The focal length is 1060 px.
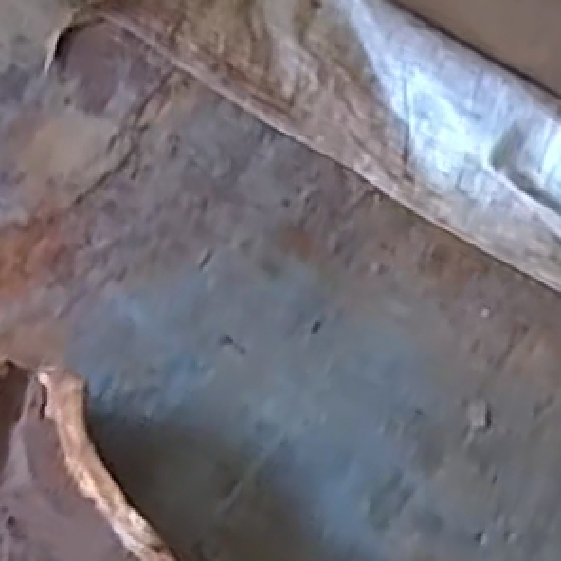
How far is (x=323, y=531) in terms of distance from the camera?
0.568 metres

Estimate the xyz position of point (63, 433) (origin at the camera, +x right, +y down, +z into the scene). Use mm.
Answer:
(-110, 77, 545)

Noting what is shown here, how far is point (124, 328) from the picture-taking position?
61.3 cm

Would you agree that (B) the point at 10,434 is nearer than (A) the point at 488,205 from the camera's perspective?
Yes

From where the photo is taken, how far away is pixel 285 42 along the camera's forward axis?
666 mm

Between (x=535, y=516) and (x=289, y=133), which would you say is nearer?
(x=535, y=516)

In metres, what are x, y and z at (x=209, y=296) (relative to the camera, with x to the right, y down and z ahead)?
(-0.041, 0.009, 0.620)

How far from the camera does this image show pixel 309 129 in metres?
0.647

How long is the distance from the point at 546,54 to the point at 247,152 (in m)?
0.188

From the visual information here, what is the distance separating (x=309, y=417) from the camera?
0.590m

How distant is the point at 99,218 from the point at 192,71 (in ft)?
0.365

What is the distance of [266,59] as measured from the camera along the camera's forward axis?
0.663 m

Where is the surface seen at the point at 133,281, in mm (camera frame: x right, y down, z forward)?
(-86, 0, 624)

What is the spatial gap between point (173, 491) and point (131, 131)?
225 millimetres

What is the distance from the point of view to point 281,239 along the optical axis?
0.629 metres

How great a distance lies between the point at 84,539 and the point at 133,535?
0.024m

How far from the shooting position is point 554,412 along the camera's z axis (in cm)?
58.0

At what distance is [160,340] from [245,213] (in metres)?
0.092

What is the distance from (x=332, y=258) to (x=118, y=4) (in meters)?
0.224

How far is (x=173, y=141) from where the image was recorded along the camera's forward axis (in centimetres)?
65.5

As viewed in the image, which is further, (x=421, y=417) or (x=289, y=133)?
(x=289, y=133)
